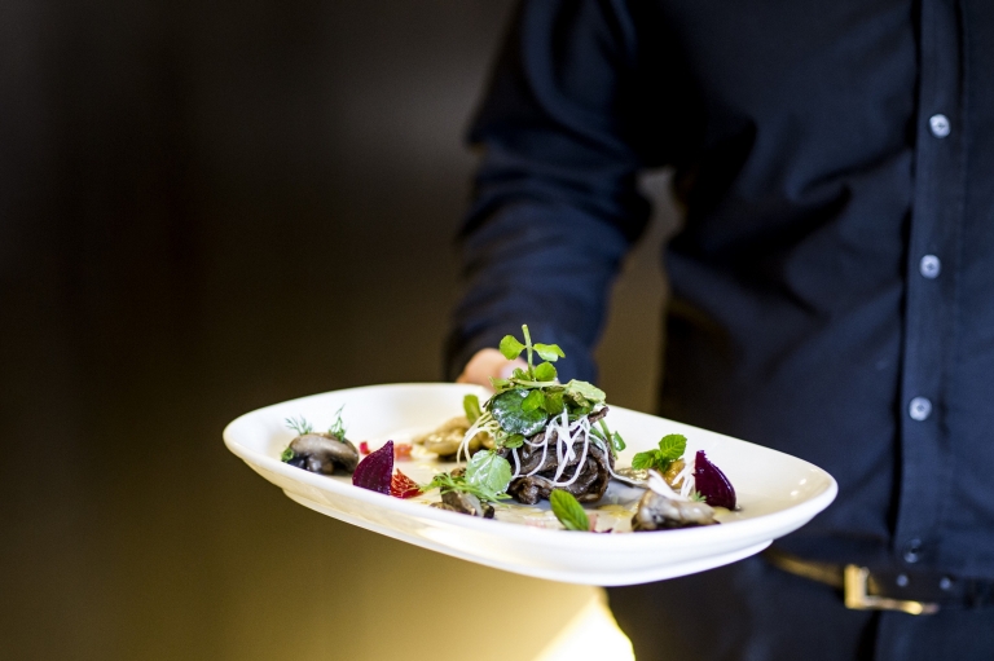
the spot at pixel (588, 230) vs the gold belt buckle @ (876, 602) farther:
The spot at pixel (588, 230)
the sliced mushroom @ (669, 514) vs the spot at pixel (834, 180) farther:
The spot at pixel (834, 180)
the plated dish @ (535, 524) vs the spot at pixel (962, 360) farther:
The spot at pixel (962, 360)
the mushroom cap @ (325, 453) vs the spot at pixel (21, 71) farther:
The spot at pixel (21, 71)
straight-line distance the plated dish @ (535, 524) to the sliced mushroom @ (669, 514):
2.7 inches
